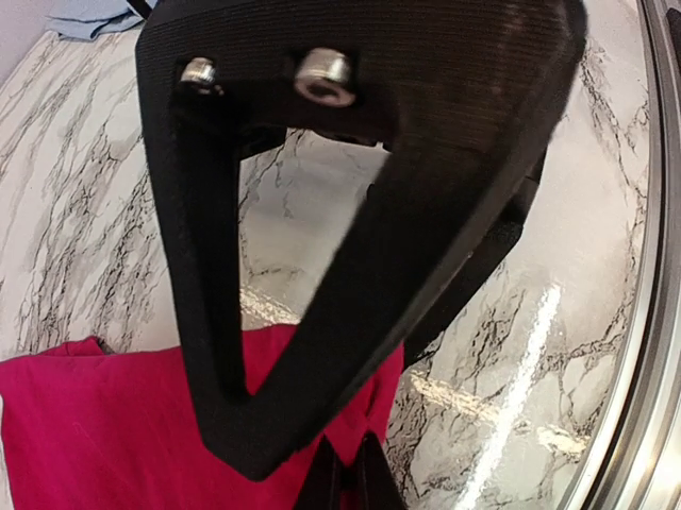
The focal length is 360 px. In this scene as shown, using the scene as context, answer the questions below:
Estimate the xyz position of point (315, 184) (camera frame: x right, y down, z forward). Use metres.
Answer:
(-0.016, -0.039, 0.177)

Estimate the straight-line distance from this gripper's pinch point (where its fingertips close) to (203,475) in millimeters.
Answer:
76

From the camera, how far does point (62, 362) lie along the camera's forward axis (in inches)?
5.47

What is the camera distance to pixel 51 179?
21.2cm

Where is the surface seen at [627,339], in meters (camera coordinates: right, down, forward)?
(0.135, 0.037, 0.135)

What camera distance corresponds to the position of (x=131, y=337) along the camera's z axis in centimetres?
16.5

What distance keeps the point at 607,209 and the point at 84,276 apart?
30.2 cm

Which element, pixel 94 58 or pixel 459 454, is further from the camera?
pixel 94 58

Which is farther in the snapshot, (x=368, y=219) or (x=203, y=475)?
(x=203, y=475)

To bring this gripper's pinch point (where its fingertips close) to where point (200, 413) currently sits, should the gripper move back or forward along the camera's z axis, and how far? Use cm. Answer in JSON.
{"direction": "back", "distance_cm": 3.3}

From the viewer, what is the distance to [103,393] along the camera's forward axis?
13.0 cm

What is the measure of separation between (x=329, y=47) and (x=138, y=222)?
0.631ft

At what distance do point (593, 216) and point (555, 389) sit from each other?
89 millimetres

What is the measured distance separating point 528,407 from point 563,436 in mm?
24

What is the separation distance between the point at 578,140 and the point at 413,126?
0.191 meters

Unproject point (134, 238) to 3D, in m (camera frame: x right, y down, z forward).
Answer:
(-0.123, -0.014, 0.183)

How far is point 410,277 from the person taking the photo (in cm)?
4.0

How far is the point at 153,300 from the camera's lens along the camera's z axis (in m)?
0.170

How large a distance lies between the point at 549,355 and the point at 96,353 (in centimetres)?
22.7

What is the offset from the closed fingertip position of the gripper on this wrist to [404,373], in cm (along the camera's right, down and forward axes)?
(2.3, -0.6, 5.3)

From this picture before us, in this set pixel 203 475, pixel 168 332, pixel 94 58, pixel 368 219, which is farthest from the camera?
pixel 94 58

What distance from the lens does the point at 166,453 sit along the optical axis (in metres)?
0.126

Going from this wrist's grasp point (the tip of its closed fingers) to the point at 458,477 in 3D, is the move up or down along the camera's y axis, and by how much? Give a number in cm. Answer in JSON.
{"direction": "down", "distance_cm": 3.9}

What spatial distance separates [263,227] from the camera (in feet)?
0.569

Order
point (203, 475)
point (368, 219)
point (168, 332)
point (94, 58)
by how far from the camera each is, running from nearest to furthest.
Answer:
point (368, 219) < point (203, 475) < point (168, 332) < point (94, 58)

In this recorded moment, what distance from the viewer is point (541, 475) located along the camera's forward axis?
0.124m
